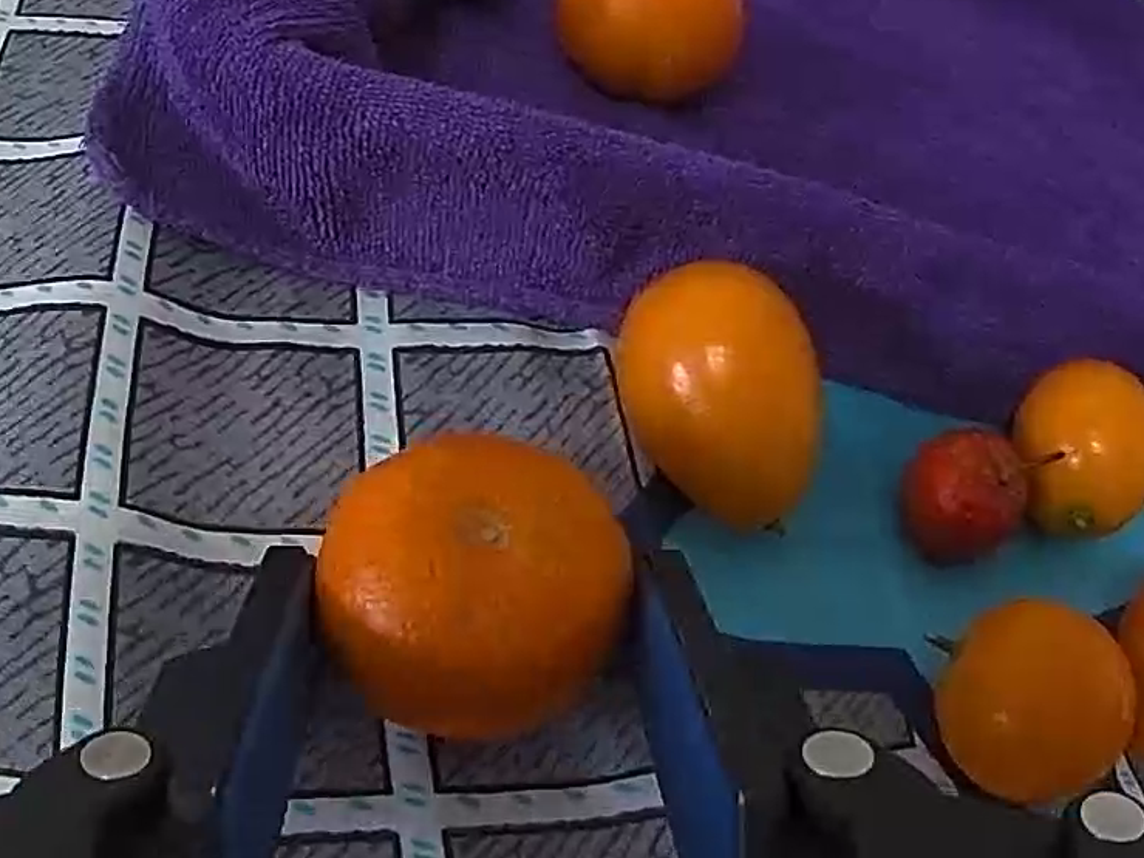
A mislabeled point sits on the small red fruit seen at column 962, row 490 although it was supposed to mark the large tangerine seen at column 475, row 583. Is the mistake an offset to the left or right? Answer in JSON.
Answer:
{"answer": "right"}
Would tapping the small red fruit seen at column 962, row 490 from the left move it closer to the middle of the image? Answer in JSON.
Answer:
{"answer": "no"}
